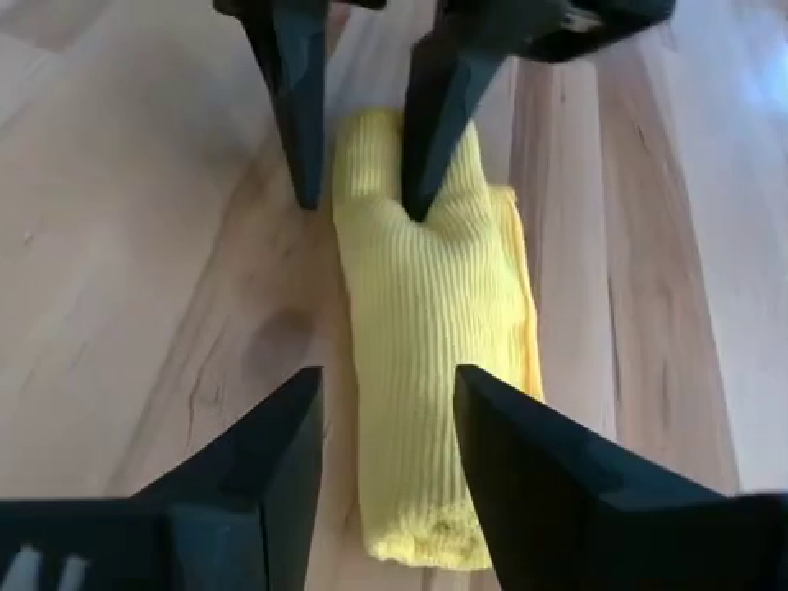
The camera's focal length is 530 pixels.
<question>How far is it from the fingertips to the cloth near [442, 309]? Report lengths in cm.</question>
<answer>4.9 cm, roughly.</answer>
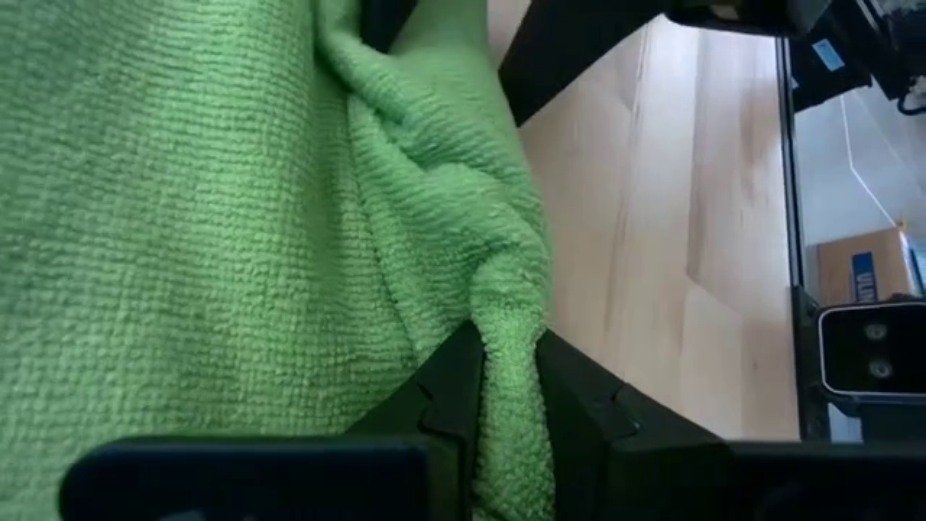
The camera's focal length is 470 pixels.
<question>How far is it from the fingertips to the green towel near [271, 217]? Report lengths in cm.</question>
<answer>5.9 cm, roughly.</answer>
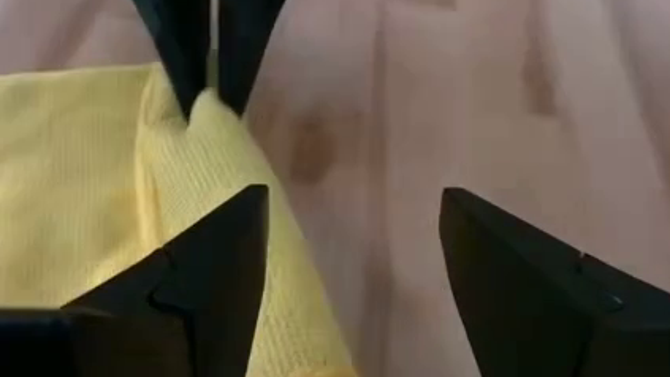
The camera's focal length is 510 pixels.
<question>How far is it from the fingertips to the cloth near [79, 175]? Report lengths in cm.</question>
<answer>12.7 cm, roughly.</answer>
